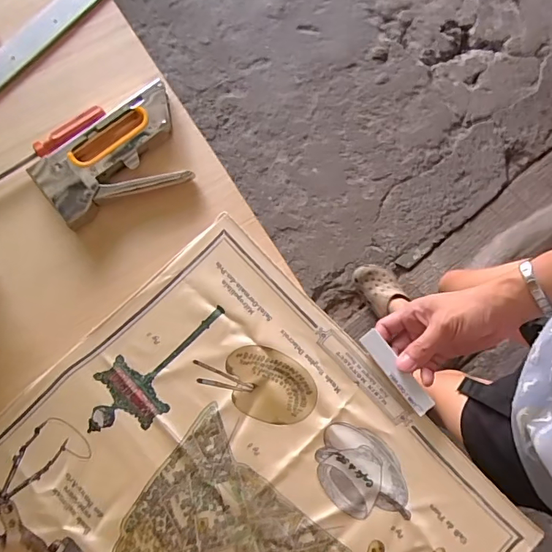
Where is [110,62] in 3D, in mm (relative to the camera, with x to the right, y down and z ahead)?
(-197, -254, 544)

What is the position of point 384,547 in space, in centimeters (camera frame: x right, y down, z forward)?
(10.2, 25.6, 42.4)

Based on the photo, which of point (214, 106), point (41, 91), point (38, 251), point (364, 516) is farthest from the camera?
point (214, 106)

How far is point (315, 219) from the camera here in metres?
1.360

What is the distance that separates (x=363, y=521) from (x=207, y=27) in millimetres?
1513

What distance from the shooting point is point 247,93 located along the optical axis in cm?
143.0

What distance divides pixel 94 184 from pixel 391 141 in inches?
45.09

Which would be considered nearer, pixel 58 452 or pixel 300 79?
pixel 58 452

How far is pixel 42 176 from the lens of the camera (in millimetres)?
482

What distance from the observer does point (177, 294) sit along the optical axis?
470 mm

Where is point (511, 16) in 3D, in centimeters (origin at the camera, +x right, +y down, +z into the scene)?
(81.3, -89.5, 158.6)

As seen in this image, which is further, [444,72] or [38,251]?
[444,72]

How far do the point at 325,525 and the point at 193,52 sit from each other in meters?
1.430

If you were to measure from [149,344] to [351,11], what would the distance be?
147.3cm

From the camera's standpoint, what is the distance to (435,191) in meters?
1.408

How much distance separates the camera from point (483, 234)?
4.583ft

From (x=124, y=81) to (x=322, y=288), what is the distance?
0.884 m

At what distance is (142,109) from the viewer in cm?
49.6

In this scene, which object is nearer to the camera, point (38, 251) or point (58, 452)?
point (58, 452)

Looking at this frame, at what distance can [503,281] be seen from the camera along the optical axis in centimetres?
43.3

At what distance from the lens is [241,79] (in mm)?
1438

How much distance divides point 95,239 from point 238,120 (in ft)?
3.362

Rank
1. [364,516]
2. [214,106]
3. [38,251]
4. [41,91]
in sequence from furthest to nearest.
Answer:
[214,106] → [41,91] → [38,251] → [364,516]
